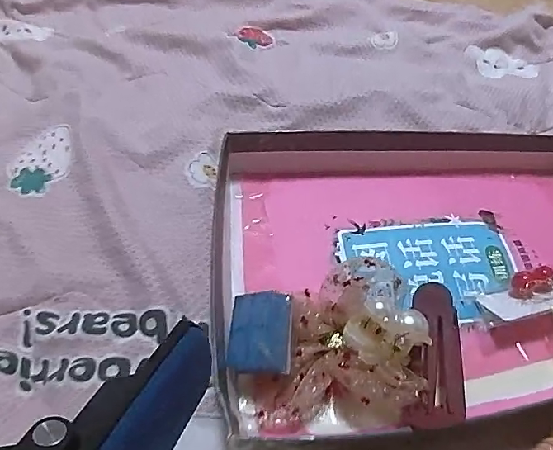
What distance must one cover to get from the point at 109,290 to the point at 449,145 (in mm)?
281

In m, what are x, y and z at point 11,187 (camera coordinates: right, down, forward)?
(-0.215, -0.025, 0.365)

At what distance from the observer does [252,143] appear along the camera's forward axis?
380mm

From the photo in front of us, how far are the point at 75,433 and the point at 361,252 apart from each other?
28.2 centimetres

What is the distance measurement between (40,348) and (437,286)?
249 millimetres

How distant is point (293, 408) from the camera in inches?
9.92

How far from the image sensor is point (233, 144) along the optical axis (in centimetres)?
37.8

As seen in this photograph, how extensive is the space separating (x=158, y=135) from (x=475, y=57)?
0.362m

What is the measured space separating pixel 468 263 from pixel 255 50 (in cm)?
30.5

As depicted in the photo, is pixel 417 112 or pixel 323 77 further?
pixel 323 77

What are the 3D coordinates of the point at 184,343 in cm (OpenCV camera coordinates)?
(-2.1, 2.6, 11.0)

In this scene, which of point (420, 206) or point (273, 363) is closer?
point (273, 363)

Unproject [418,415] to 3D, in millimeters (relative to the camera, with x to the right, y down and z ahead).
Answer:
(65, 95, 232)

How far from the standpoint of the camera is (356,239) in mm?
353

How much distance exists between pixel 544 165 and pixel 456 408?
0.888ft

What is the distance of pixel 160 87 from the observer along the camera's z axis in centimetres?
45.8

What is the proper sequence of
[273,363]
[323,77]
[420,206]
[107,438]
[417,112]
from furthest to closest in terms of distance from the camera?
[323,77]
[417,112]
[420,206]
[273,363]
[107,438]

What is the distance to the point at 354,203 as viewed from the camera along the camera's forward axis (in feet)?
1.244

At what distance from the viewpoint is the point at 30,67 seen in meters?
0.481

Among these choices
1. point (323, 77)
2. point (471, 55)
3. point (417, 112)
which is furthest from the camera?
point (471, 55)

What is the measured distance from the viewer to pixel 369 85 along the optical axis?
468 mm

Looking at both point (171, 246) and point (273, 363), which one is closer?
point (273, 363)

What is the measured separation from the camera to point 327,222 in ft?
1.199
